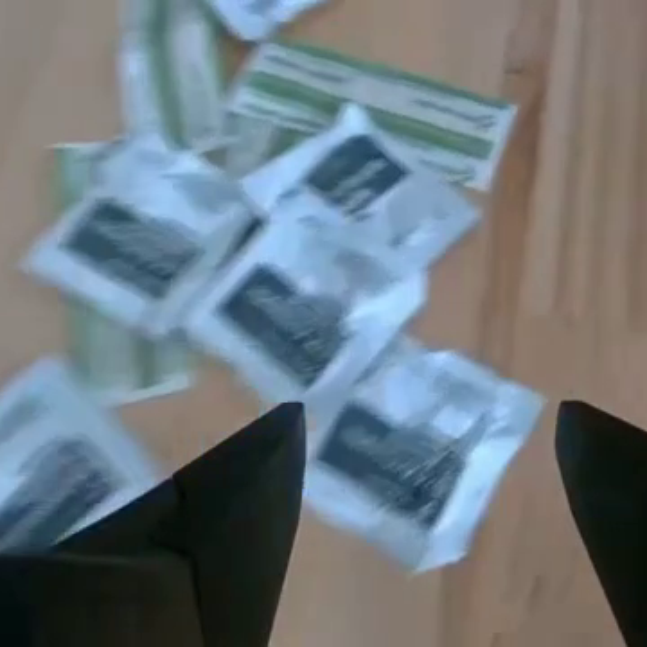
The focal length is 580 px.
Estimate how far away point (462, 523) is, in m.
0.15
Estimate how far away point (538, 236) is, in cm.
17.5
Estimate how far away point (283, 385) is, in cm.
16.2
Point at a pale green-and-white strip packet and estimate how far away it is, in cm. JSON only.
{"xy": [132, 367], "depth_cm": 16.7}
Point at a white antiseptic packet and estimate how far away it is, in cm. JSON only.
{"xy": [344, 180], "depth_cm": 17.9}
